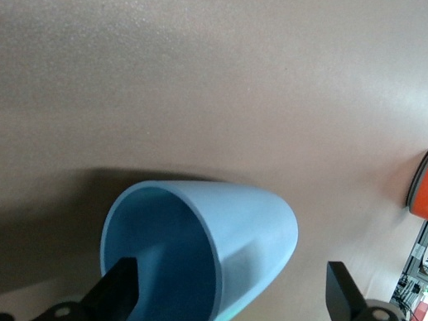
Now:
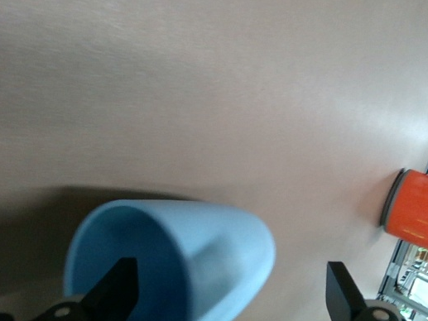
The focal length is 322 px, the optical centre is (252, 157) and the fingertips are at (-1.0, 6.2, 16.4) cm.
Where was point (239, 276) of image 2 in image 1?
[262, 258]
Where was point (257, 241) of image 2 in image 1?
[280, 221]
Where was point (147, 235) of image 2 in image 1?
[175, 214]
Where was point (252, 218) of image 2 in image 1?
[276, 199]
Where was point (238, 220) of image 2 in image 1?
[262, 201]
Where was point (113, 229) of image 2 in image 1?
[143, 209]
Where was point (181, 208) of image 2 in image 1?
[207, 190]
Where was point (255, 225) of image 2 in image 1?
[278, 205]
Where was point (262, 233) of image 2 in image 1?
[285, 213]
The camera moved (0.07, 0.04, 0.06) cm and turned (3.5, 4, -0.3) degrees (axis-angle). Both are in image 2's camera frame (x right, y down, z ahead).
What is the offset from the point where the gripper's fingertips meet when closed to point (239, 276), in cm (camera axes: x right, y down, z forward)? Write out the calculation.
In image 1: (262, 258)
Lens distortion: small
With the camera's turn undone = (262, 258) rotated by (-3.5, -4, 0.3) degrees = (239, 280)
Shift in y = 280 - 276 = 4 px, too small to triangulate
Depth ≈ 15.4 cm
Right of the camera = (x - centre x) * depth / focal length = (239 - 252) * 15.4 / 322 = -0.6 cm
Down from the camera = (y - centre y) * depth / focal length = (276 - 157) * 15.4 / 322 = 5.7 cm
From the fingertips = (right, down, depth) - fingertips = (-0.6, 5.7, 15.4) - (-1.0, 6.2, 16.4) = (0.4, -0.5, -1.0) cm
Between the fingers? yes
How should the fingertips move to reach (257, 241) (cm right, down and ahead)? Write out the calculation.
In image 1: (280, 221)
Lens distortion: small
With the camera's turn undone = (280, 221) rotated by (-3.5, -4, 0.3) degrees = (257, 242)
Shift in y = 242 - 241 = 1 px, too small to triangulate
Depth ≈ 18.2 cm
Right of the camera = (x - centre x) * depth / focal length = (257 - 252) * 18.2 / 322 = 0.3 cm
Down from the camera = (y - centre y) * depth / focal length = (241 - 157) * 18.2 / 322 = 4.7 cm
From the fingertips = (right, down, depth) - fingertips = (0.3, 4.7, 18.2) - (-1.0, 6.2, 16.4) = (1.3, -1.5, 1.8) cm
Between the fingers? no
